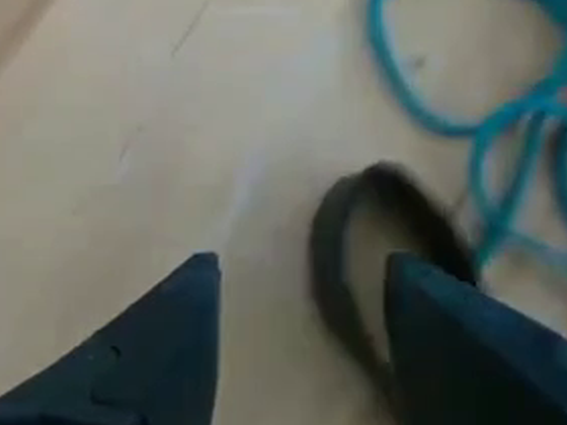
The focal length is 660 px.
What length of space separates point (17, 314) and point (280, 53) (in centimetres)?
7.0

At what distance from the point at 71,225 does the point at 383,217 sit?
0.192 ft

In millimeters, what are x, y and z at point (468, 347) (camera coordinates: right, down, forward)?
(19, 14, 73)

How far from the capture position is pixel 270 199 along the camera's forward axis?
125 millimetres

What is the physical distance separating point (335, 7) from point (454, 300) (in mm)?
68

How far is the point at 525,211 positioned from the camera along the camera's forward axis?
0.432ft

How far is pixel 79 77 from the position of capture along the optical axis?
4.72 inches

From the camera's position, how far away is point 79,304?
119 millimetres

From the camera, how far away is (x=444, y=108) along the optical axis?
0.131 meters

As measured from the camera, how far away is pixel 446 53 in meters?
0.131

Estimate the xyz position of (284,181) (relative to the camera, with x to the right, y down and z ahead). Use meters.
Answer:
(0.000, -0.006, 0.126)

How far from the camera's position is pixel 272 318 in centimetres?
12.5

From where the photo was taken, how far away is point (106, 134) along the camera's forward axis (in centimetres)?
12.1

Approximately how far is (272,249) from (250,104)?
0.028m
